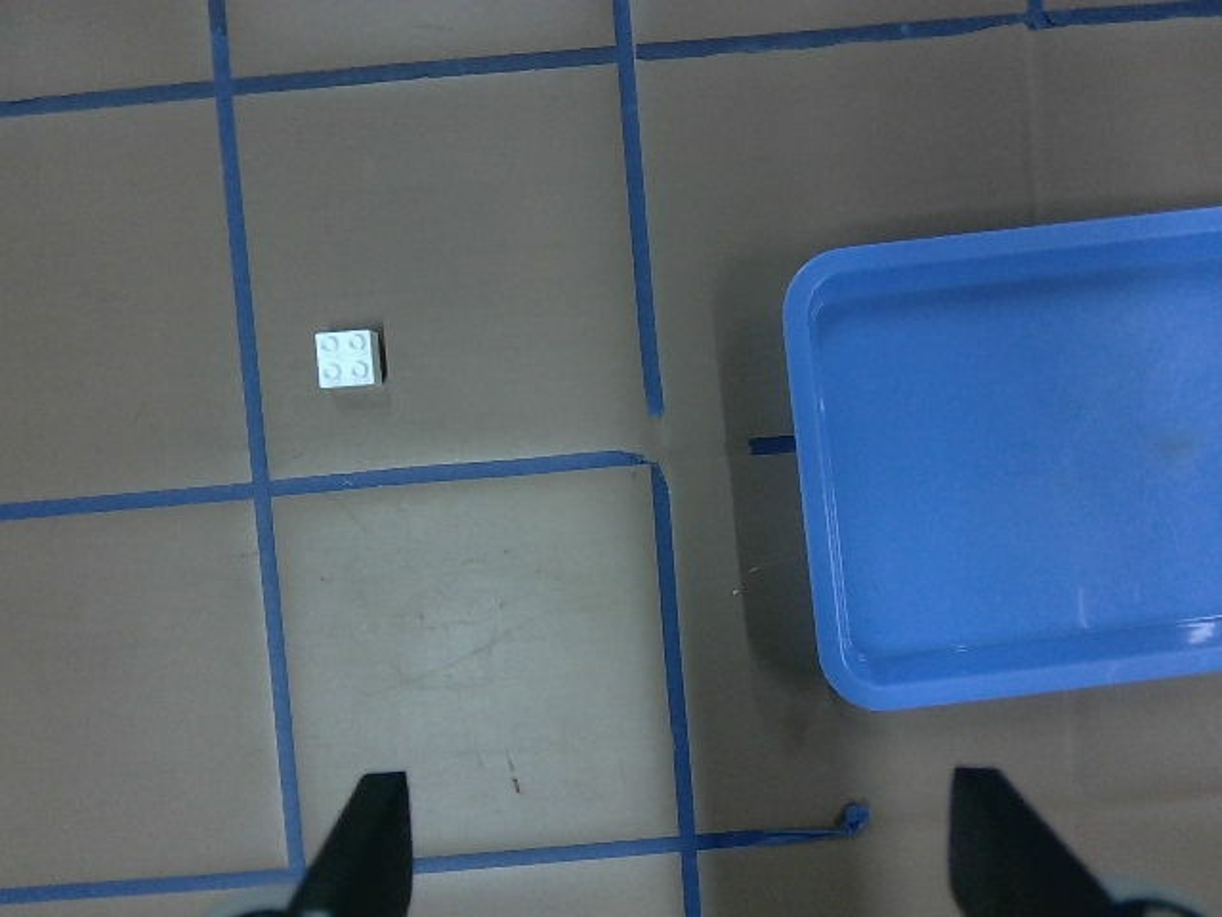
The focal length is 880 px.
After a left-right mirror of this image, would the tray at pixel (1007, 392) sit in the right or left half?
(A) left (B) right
A
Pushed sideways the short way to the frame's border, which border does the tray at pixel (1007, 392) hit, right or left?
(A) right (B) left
A
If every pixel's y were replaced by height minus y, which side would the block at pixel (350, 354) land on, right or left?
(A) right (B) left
B
